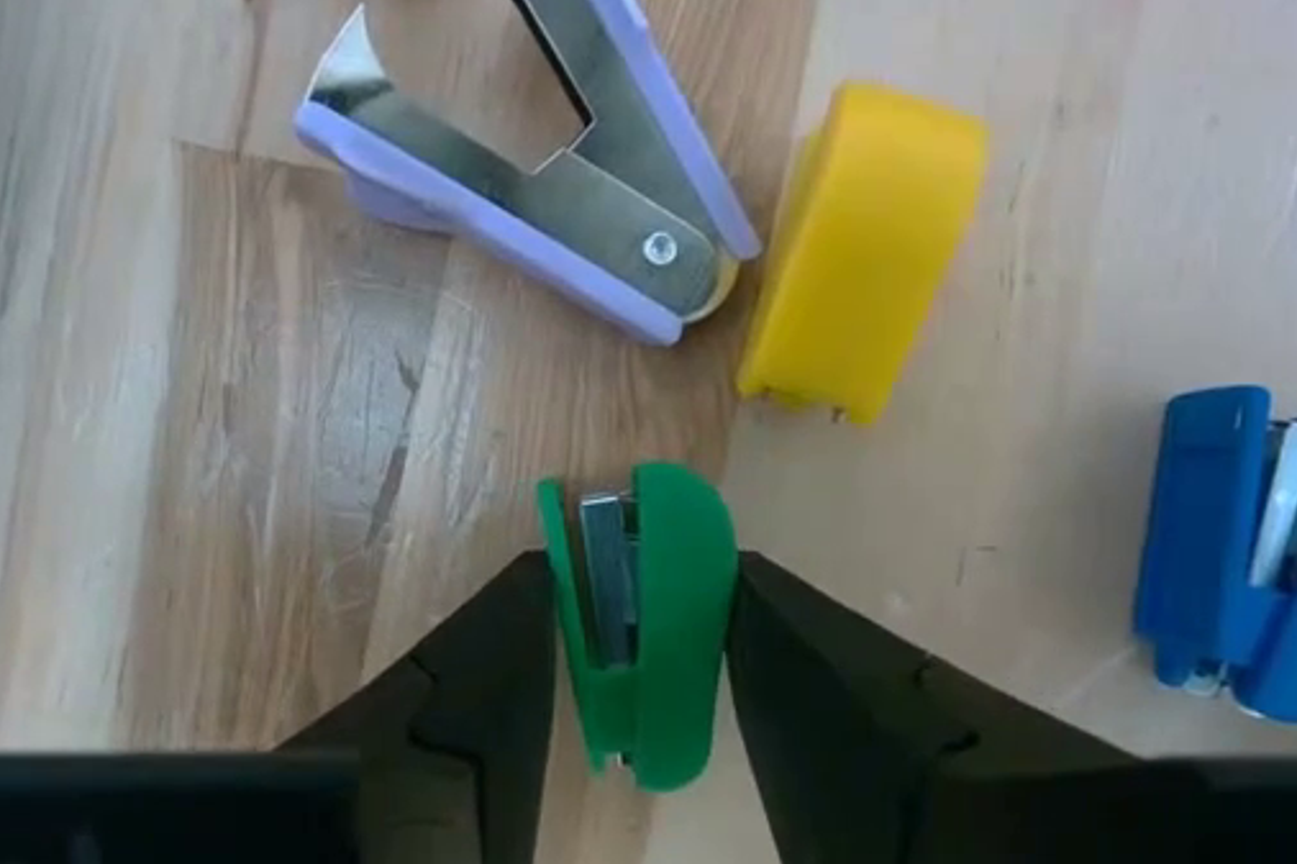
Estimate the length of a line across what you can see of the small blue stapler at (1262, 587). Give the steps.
True size ≈ 3.5 cm
Edge pixels: (1244, 707), (1289, 420)
Size in the image = sqrt((1289 - 1244)^2 + (707 - 420)^2) = 291 px
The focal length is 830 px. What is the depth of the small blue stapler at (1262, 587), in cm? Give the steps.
Distance = focal length * true size / size in the image = 830 * 3.5 / 291 = 10.0 cm
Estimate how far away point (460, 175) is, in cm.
9.7
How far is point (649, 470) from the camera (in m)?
0.099
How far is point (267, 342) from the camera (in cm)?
11.6
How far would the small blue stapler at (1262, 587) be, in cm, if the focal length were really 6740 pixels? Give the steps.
Distance = focal length * true size / size in the image = 6740 * 3.5 / 291 = 81.1 cm
